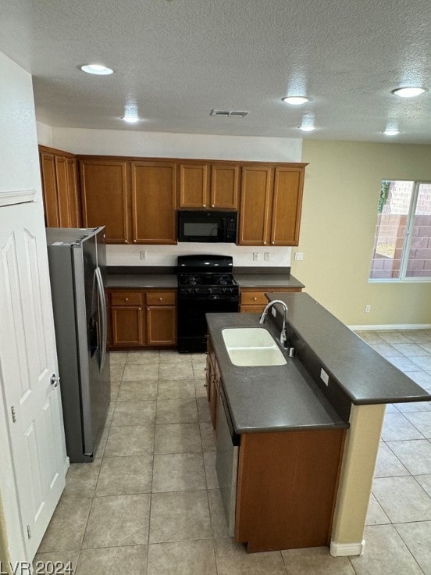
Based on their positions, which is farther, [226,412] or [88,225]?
[88,225]

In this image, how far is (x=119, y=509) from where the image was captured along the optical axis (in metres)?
2.38

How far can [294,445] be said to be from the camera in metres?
1.95

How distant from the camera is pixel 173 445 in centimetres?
298

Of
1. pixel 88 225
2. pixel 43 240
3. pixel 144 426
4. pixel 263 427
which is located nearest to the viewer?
pixel 263 427

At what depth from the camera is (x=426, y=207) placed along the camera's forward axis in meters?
5.33

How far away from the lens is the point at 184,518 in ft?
7.63

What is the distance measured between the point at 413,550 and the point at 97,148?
4770mm

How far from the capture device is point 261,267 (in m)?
5.00

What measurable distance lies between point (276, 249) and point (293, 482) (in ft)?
11.1

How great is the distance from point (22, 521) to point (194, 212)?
11.1ft

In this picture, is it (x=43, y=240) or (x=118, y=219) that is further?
(x=118, y=219)

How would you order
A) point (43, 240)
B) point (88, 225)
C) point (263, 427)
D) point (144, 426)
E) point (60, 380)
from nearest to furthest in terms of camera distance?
point (263, 427), point (43, 240), point (60, 380), point (144, 426), point (88, 225)

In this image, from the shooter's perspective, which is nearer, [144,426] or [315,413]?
[315,413]

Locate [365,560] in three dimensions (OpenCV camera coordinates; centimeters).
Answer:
(86, 158, 209)

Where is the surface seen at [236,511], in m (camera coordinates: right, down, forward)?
(0.12, 1.24, 2.02)

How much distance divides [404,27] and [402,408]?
336 centimetres

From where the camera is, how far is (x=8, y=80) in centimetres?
178

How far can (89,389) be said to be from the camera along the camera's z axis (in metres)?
2.67

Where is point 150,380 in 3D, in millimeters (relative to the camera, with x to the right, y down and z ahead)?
(-707, 1014, 3949)

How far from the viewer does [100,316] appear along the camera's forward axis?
9.43 ft

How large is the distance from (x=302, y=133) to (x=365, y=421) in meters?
3.43

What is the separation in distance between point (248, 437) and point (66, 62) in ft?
6.97
